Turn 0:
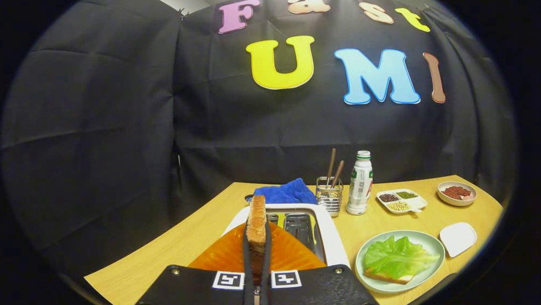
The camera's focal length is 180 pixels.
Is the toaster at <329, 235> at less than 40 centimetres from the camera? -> yes
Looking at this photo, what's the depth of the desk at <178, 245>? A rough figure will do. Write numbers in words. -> thirty-three centimetres
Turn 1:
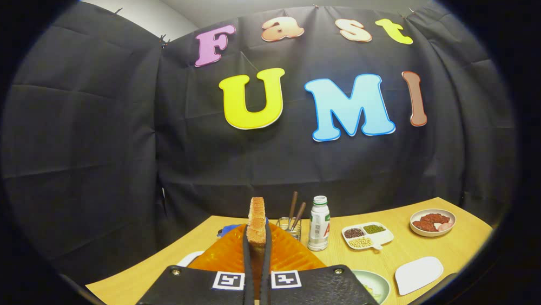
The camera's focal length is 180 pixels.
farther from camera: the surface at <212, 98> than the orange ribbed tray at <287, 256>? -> yes
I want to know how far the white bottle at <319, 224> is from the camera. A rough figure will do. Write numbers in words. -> forty-two centimetres
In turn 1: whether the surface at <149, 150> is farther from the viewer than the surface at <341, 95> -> yes
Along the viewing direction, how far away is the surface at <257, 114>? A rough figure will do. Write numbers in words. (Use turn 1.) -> seventy-two centimetres
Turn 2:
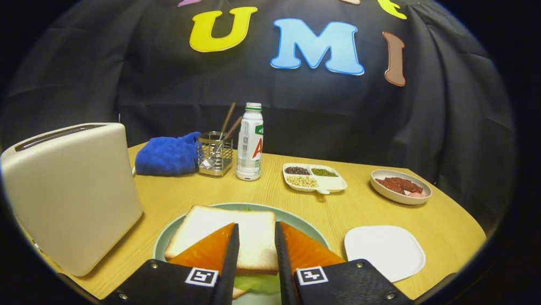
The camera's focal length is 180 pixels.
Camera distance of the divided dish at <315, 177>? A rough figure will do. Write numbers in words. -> forty-three centimetres
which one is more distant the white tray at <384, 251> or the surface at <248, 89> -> the surface at <248, 89>
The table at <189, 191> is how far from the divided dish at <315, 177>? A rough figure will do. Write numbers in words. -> twenty-nine centimetres
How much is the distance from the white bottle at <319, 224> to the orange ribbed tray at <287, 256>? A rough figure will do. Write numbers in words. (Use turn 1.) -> thirty-nine centimetres
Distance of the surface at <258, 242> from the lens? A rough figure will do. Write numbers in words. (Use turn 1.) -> ten centimetres
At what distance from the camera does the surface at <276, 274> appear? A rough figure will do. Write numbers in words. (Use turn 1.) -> six centimetres
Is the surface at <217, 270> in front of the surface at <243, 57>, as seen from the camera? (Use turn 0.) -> yes
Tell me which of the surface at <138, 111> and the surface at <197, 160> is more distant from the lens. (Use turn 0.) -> the surface at <197, 160>
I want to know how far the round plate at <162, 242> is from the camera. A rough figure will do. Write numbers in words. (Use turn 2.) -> fifteen centimetres
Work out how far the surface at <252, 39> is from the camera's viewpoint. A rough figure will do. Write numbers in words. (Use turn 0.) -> sixty-eight centimetres
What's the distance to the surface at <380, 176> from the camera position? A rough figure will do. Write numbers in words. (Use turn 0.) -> sixty-three centimetres
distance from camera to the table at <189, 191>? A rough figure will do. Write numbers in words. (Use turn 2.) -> thirty-three centimetres
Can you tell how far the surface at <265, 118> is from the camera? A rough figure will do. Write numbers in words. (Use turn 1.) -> seventy-one centimetres
